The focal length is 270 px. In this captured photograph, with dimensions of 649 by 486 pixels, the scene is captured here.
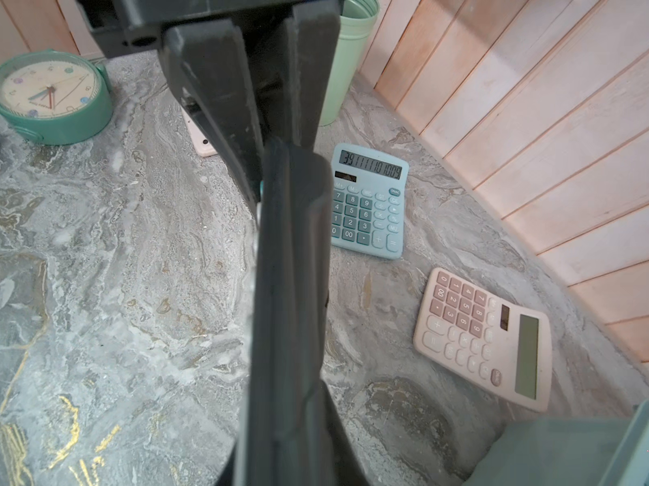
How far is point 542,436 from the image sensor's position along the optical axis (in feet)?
1.019

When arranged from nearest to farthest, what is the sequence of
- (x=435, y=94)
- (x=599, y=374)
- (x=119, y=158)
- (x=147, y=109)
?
(x=119, y=158), (x=147, y=109), (x=599, y=374), (x=435, y=94)

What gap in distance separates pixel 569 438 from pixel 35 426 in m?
0.489

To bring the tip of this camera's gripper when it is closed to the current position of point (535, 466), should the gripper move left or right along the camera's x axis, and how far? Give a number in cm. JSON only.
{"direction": "right", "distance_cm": 20.0}

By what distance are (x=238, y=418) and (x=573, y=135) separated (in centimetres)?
55.9

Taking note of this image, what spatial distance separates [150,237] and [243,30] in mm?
289

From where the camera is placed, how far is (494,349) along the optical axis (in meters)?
0.367

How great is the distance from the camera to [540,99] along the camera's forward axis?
43.7cm

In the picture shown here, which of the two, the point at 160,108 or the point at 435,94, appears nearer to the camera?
the point at 160,108

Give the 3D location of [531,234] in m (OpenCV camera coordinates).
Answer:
(0.357, -0.015, 0.523)

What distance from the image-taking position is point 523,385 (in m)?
0.351

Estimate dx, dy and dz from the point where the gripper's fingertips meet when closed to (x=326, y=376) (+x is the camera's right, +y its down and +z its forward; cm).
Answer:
(1.1, 9.0, 21.3)

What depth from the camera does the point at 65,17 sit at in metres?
0.378

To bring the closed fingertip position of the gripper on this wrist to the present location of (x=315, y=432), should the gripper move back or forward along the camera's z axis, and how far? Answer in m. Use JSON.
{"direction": "back", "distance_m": 0.042}

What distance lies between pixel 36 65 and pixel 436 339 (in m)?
0.613

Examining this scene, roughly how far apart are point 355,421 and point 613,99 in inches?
19.32

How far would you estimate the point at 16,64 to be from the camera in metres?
0.301

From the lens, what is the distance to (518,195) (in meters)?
0.510

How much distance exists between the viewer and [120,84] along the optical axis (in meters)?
0.381

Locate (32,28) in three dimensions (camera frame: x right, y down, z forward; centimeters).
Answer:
(-43.9, -30.2, 35.5)

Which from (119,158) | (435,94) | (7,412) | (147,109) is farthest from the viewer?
(435,94)

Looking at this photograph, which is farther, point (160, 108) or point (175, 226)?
point (160, 108)

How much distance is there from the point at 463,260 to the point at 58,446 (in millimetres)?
515

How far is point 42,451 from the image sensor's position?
207 mm

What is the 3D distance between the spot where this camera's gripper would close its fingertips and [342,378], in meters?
0.239

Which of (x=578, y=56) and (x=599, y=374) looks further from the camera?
(x=599, y=374)

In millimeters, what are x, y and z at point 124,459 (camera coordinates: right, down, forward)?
(-178, 180, 224)
